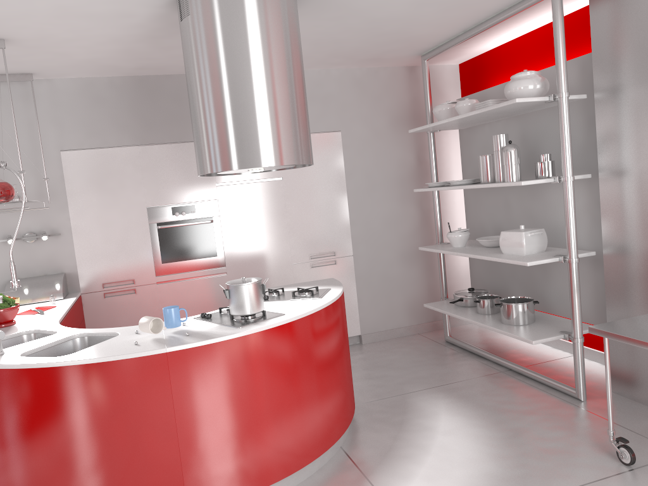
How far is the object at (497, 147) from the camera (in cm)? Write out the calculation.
Endpoints: (500, 133), (500, 182)
Real size ~ 34.1 cm
Size in pixels = 182 - 133 = 49 px
Focal length ~ 560 px
Distance = focal length * real size / size in pixels = 560 * 34.1 / 49 = 389.7 cm
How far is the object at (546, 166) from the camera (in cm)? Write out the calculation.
Endpoints: (545, 153), (545, 178)
Real size ~ 16.6 cm
Size in pixels = 178 - 153 = 25 px
Distance = focal length * real size / size in pixels = 560 * 16.6 / 25 = 371.8 cm
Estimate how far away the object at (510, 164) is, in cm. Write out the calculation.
Endpoints: (509, 140), (511, 181)
Real size ~ 27.8 cm
Size in pixels = sqrt((511 - 509)**2 + (181 - 140)**2) = 41 px
Distance = focal length * real size / size in pixels = 560 * 27.8 / 41 = 379.7 cm
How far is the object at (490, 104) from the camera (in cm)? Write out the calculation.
Endpoints: (474, 107), (504, 99)
Real size ~ 22.9 cm
Size in pixels = sqrt((504 - 474)**2 + (107 - 99)**2) = 31 px
Distance = focal length * real size / size in pixels = 560 * 22.9 / 31 = 413.7 cm
